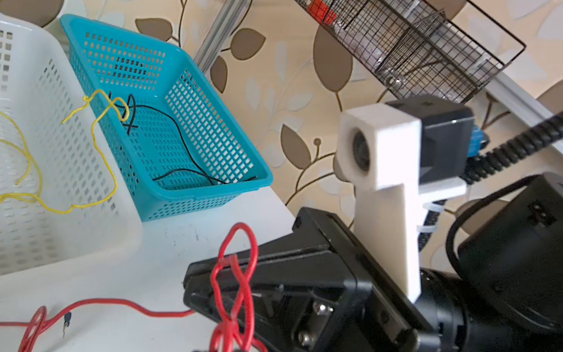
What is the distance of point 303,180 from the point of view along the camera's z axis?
2.615ft

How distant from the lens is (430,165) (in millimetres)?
152

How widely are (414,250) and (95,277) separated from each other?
0.34m

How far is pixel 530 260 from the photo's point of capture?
18.3cm

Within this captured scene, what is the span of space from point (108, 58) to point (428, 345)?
0.60 meters

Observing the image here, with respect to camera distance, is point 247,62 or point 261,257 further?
point 247,62

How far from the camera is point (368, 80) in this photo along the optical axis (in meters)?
0.70

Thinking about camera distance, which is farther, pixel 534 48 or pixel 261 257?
pixel 534 48

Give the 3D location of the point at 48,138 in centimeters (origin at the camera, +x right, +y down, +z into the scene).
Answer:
(-30.1, -4.6, 37.4)

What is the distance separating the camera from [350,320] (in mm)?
170

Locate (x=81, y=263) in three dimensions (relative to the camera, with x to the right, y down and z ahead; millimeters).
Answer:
(-165, 68, 242)

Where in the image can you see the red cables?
(222,330)

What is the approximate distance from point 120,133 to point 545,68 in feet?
2.05

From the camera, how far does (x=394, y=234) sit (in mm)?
166

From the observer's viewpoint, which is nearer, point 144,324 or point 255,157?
point 144,324

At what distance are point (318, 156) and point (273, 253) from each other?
61.0cm

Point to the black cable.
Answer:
[153, 108]

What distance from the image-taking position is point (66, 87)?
0.37 meters

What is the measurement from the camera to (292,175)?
0.81 metres
